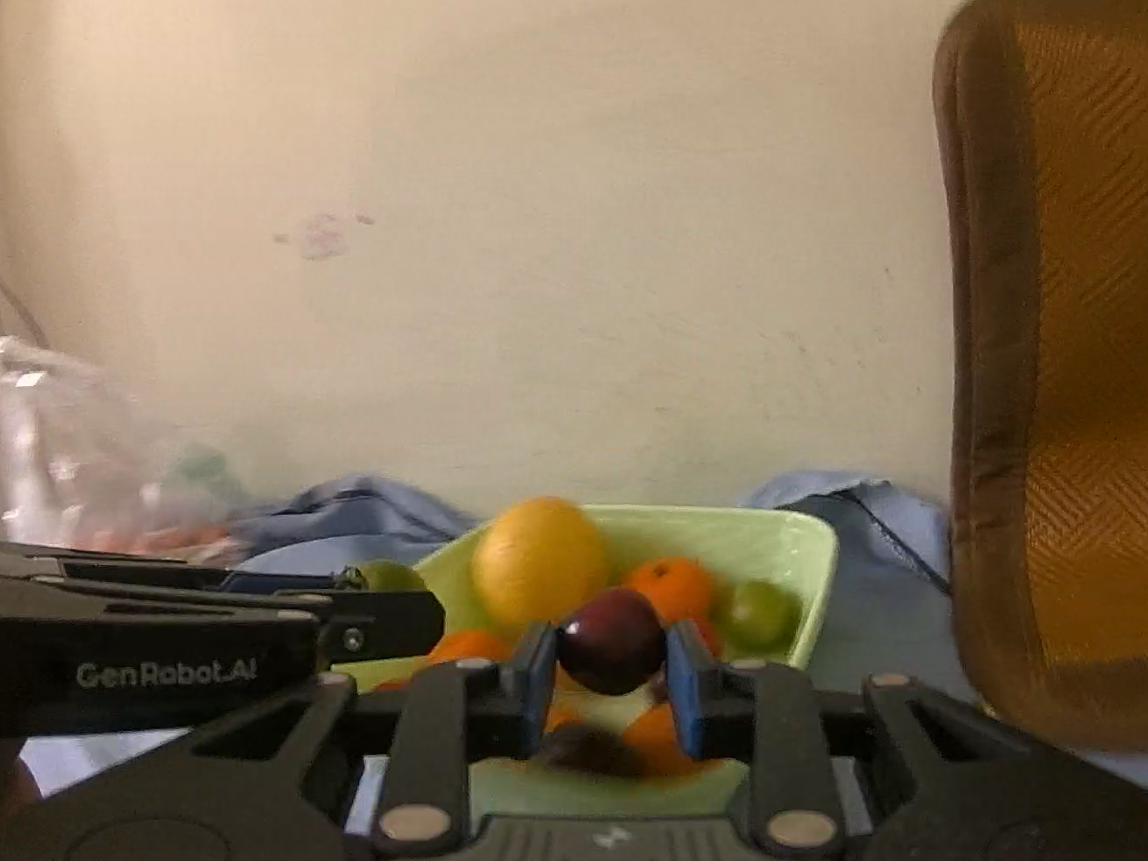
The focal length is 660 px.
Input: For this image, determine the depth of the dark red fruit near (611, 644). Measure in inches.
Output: Estimated at 5.4 inches.
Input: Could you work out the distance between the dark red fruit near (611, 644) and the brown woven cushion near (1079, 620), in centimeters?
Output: It comes to 21.6 centimeters.
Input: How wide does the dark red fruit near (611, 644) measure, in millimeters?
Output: Around 23 millimeters, I'd say.
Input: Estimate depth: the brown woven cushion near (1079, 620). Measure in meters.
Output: Close to 0.219 meters.
